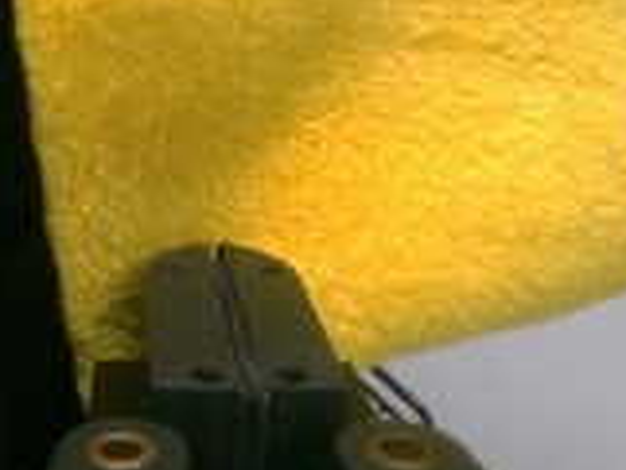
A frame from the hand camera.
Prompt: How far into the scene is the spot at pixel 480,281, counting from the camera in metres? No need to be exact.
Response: roughly 0.14 m

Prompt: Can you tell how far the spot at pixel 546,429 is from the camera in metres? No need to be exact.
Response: roughly 0.39 m

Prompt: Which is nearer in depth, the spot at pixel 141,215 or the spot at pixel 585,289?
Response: the spot at pixel 141,215

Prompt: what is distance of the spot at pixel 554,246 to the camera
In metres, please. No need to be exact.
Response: roughly 0.15 m

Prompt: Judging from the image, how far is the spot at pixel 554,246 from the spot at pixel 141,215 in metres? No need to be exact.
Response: roughly 0.07 m

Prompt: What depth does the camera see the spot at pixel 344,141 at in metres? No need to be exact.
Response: roughly 0.13 m

